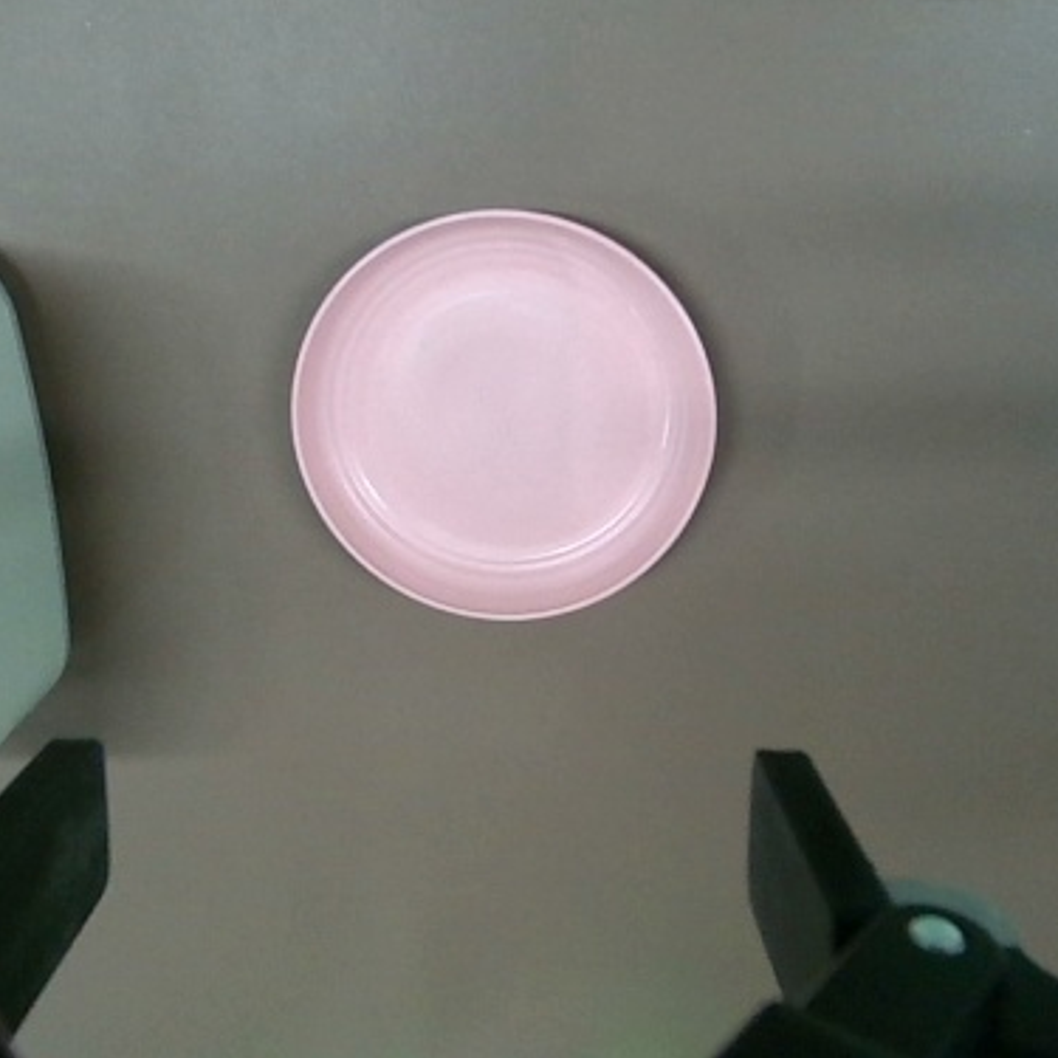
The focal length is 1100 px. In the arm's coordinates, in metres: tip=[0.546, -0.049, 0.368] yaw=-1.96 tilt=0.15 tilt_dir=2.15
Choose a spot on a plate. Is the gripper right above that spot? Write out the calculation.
Plate: at (506, 396)
Going straight down, the gripper lands at: (544, 363)
Offset right in the image ≈ -0.019 m
Offset up in the image ≈ -0.017 m
Image right, in the arm's axes = (cos(yaw), sin(yaw)) = (cos(-1.96), sin(-1.96)) = (-0.379, -0.925)
Image up, in the arm's axes = (-sin(yaw), cos(yaw)) = (0.925, -0.379)
Move = offset right × image right + offset up × image up = -0.019 × (-0.379, -0.925) + (-0.017) × (0.925, -0.379) = (-0.009, 0.024) m
Target = tip + move = (0.546, -0.049) + (-0.009, 0.024) = (0.537, -0.025) m
Length of the move = √((-0.009)² + 0.024²) = 0.026 m
Lined up (within 0.02 m)? 0.026 ≥ 0.02, so no
